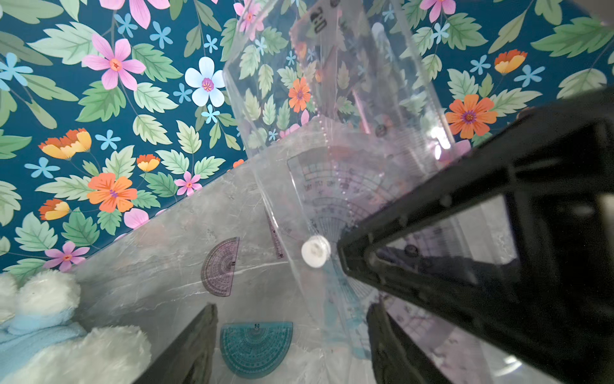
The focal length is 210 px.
teleop check: sideways distance from claw to the purple protractor at (216,272)? [centimeters] Number only. Use signs: + is right. -13.4
Tell me the along-axis distance from the gripper's tips to the purple protractor at (216,272). [centimeters] Number only. 20.0
